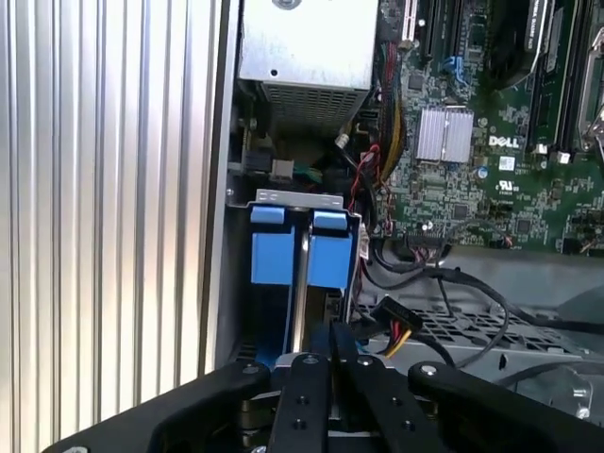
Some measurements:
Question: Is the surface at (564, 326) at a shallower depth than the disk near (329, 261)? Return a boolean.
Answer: false

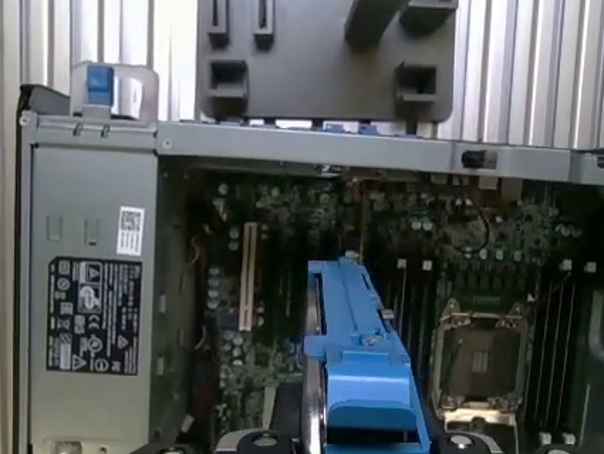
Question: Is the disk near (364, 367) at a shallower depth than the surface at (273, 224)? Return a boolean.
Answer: true

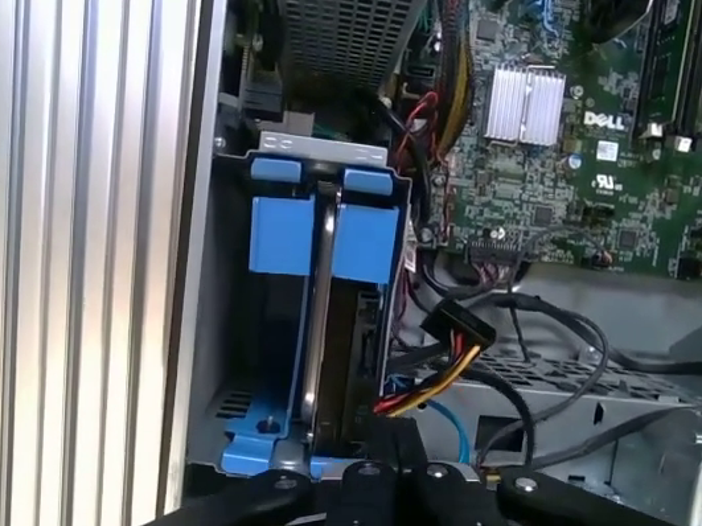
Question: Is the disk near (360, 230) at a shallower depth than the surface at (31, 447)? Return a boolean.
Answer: true

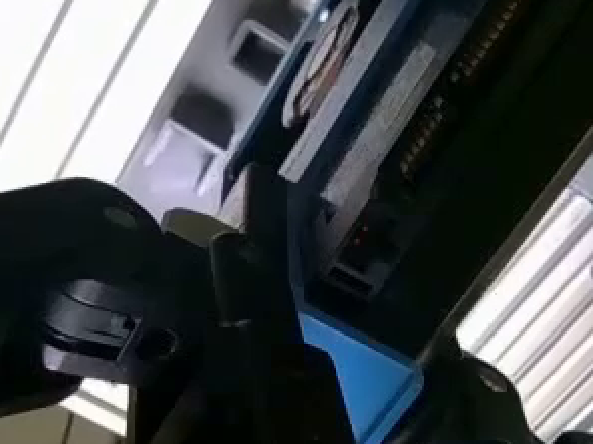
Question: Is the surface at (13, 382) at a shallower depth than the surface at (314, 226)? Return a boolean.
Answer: true

